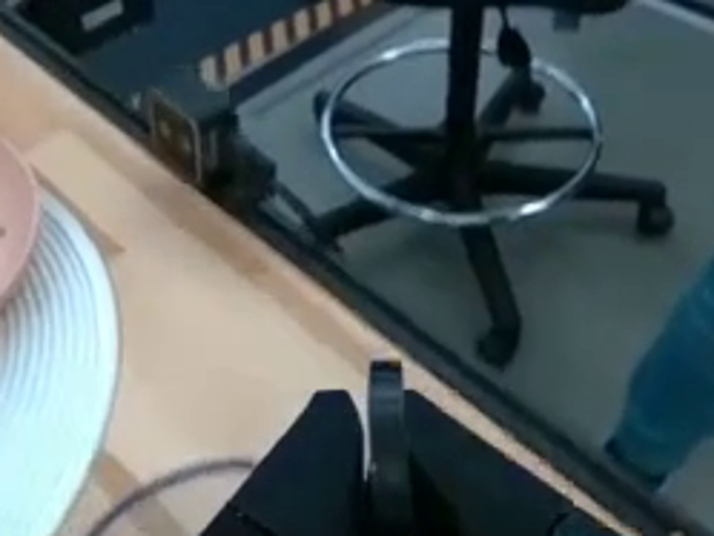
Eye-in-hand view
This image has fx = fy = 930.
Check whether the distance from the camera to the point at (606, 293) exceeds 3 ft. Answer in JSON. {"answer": true}
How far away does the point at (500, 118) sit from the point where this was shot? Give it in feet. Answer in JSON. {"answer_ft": 5.7}
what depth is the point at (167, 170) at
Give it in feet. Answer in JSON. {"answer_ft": 1.7}
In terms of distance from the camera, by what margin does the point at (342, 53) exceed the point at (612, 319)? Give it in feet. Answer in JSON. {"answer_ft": 1.8}
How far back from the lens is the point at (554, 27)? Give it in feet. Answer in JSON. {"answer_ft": 6.9}
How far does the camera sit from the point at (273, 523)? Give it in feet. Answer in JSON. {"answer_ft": 0.2}
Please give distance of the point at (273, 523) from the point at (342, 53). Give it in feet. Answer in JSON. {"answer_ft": 6.8}
